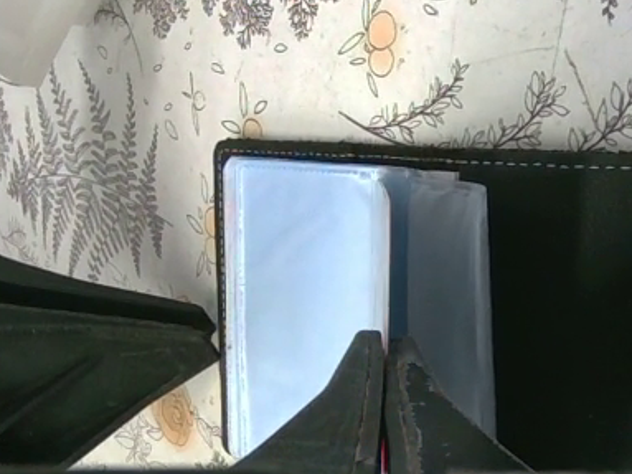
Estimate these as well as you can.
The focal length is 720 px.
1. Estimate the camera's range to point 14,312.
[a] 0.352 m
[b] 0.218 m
b
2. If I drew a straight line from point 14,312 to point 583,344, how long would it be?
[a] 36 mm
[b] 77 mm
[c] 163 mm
c
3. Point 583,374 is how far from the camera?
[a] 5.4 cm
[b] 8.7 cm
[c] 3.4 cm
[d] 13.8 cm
d
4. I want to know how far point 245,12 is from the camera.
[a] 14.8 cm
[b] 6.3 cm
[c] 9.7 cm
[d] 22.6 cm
d
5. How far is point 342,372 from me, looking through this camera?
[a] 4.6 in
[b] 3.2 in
a
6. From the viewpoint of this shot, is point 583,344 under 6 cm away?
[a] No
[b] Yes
a
